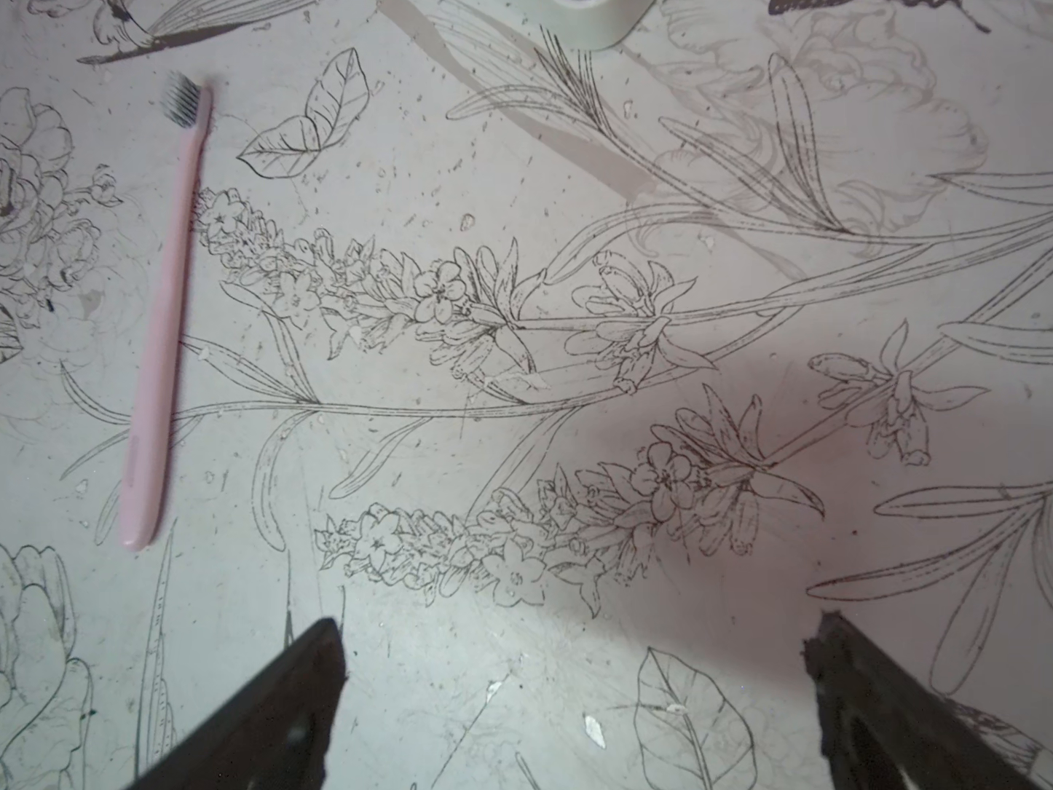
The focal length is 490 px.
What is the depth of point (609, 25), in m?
0.170
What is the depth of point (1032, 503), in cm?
13.5
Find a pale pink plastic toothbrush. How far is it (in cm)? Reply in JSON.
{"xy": [188, 98], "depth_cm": 20.8}
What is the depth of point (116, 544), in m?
0.197
